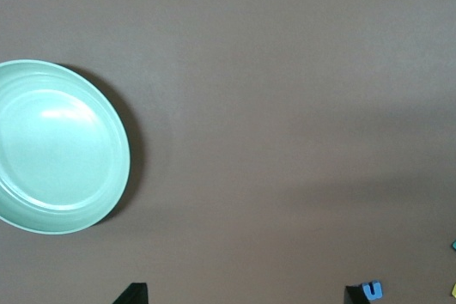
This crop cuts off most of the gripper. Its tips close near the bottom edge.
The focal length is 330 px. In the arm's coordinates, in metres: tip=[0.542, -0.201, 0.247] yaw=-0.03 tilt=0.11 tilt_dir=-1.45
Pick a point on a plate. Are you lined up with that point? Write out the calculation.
Plate: at (60, 150)
Spot straight below the gripper: (256, 185)
Offset right in the picture ≈ -0.232 m
Offset up in the picture ≈ 0.050 m
Picture right, in the arm's axes = (cos(yaw), sin(yaw)) = (cos(-0.03), sin(-0.03)) = (1.000, -0.030)
Picture up, in the arm's axes = (-sin(yaw), cos(yaw)) = (0.030, 1.000)
Move = offset right · picture right + offset up · picture up = -0.232 · (1.000, -0.030) + 0.050 · (0.030, 1.000) = (-0.231, 0.057) m
Goal = tip + move = (0.542, -0.201) + (-0.231, 0.057) = (0.311, -0.144) m
Length of the move = √((-0.231)² + 0.057²) = 0.238 m
Lined up (within 0.02 m)? 0.238 ≥ 0.02, so no
